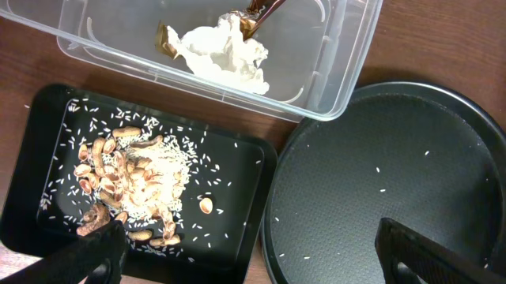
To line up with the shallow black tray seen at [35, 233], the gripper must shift left.
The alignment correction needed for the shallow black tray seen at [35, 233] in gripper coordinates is 10 in to the left and 6 in down.
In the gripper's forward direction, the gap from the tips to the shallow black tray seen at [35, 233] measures 6 in.
